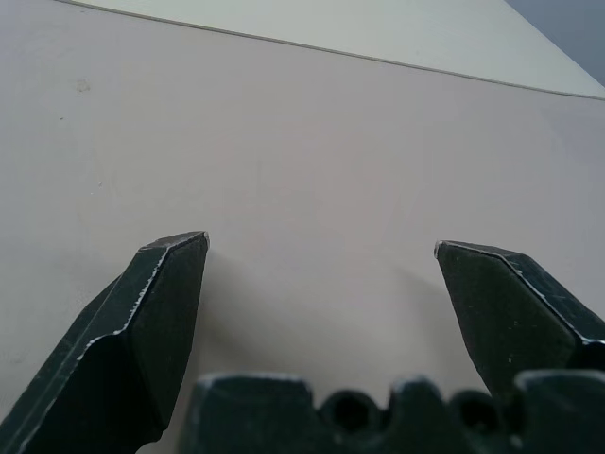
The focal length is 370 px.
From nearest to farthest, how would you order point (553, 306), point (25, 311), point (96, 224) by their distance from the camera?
point (553, 306) < point (25, 311) < point (96, 224)

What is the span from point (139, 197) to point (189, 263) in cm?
5.4

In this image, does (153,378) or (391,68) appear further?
(391,68)

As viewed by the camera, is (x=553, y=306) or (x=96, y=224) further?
(x=96, y=224)

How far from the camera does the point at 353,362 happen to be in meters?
0.104

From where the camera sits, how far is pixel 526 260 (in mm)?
73

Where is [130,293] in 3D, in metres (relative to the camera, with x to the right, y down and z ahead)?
(-0.028, 0.012, 0.063)

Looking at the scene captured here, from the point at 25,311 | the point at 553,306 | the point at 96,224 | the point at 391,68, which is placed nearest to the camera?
the point at 553,306

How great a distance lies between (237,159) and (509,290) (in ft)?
0.349

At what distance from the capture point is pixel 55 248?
0.343ft

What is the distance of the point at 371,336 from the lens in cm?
11.0

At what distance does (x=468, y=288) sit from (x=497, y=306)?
12 mm

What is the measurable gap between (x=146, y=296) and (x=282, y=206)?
7.9 centimetres

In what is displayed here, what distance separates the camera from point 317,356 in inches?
4.04

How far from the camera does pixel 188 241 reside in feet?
0.274

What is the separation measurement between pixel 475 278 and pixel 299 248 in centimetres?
5.9

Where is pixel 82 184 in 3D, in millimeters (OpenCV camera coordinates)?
(-70, -13, 121)

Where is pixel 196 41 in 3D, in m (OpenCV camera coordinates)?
(-0.054, -0.097, 0.198)

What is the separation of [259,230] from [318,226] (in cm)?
2.2

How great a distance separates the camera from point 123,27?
0.616 ft

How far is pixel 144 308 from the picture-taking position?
61mm

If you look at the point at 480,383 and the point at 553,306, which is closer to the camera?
the point at 553,306

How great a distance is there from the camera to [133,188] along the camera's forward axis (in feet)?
0.411
